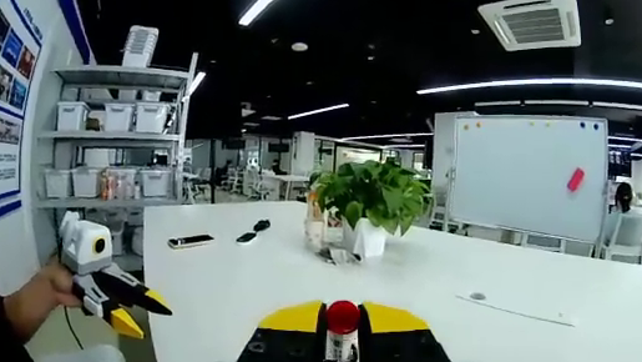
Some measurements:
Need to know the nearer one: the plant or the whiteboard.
the plant

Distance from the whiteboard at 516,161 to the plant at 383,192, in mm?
889 mm

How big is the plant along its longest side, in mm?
364 mm

